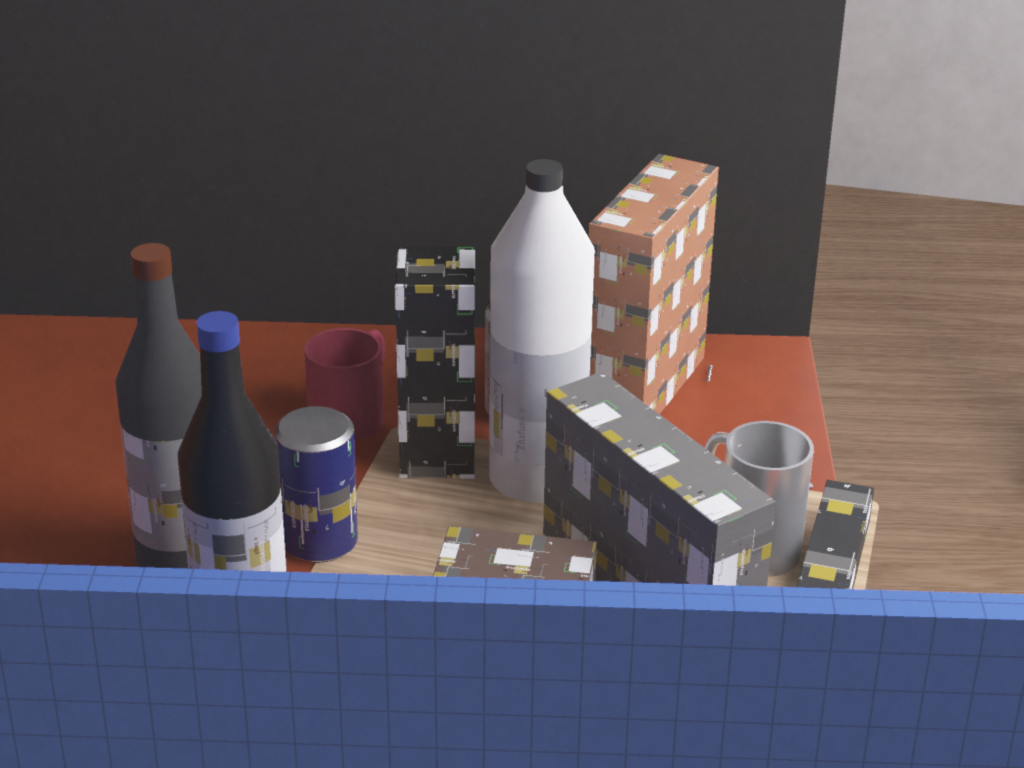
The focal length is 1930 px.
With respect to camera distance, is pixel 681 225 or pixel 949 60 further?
pixel 949 60

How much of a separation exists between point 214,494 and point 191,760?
44.9 cm

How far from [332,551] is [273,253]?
491 mm

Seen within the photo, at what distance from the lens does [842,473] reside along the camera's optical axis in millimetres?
3323

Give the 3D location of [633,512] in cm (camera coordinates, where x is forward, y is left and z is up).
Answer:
(155.4, -9.8, -10.3)

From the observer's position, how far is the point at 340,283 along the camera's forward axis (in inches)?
80.87

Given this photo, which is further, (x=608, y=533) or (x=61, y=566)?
(x=608, y=533)

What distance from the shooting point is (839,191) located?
4.227 meters

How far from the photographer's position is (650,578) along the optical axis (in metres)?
1.562

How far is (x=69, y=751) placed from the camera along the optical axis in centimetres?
101.3

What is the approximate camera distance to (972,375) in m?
3.595

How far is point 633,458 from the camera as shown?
1.530 m

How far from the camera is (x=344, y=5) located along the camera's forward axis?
1.886 metres

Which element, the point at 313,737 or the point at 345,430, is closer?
the point at 313,737

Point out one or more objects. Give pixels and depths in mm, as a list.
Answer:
- bottle (156,411): 1528 mm
- mug (347,376): 1775 mm

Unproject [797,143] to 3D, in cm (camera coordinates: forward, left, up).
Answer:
(194.8, -28.8, 24.2)

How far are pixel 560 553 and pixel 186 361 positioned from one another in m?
0.334

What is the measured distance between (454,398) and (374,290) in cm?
37.3
